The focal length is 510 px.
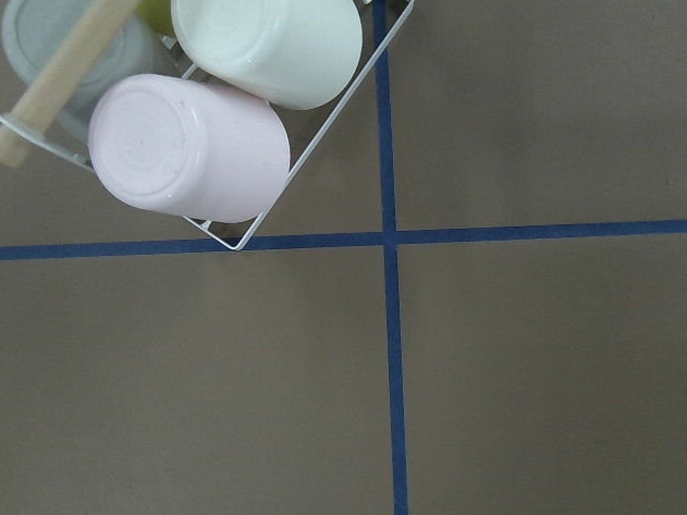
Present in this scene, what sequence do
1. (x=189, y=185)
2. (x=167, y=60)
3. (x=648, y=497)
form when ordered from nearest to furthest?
1. (x=189, y=185)
2. (x=167, y=60)
3. (x=648, y=497)

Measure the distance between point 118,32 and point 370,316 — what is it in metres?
0.24

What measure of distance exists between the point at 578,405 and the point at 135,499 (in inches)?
12.90

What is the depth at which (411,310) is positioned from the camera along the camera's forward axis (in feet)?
1.21

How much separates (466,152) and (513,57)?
8.0 cm

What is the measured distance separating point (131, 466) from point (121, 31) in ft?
0.97

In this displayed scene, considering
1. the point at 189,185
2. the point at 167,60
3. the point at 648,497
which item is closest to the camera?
the point at 189,185

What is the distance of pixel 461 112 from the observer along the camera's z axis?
374 mm

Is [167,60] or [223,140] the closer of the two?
[223,140]

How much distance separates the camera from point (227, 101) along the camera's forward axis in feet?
0.77

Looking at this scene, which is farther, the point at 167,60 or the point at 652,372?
the point at 652,372

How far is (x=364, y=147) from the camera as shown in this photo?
374 mm

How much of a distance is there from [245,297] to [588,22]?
1.069 ft

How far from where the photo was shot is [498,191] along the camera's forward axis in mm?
371

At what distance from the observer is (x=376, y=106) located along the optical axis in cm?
37.5

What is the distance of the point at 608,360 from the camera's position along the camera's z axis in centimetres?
36.5

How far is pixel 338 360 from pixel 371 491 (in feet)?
0.32

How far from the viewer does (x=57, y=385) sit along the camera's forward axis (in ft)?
1.21

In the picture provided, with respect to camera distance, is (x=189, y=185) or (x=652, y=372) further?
(x=652, y=372)

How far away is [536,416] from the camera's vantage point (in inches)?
14.34

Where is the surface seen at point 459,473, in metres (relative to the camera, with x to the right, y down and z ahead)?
(0.084, 0.155, 0.364)

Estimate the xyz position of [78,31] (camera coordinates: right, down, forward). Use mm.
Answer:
(-106, -91, 203)

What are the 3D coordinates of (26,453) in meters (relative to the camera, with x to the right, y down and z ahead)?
(-0.232, 0.144, 0.369)
